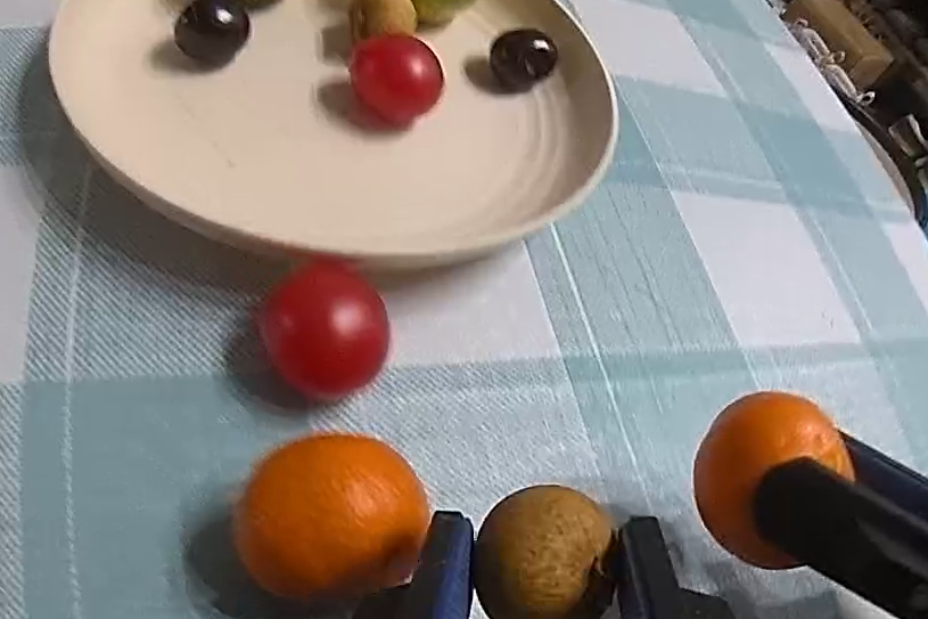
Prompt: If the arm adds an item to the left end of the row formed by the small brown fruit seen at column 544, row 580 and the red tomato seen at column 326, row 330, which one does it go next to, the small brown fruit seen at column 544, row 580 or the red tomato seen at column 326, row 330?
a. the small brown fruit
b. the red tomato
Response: b

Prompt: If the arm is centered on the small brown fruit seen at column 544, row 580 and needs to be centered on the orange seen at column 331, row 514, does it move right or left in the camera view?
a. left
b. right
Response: a

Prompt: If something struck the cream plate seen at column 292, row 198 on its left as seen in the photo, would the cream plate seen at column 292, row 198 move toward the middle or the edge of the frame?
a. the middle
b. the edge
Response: a

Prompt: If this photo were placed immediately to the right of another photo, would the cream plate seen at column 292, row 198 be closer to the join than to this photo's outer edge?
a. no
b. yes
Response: b

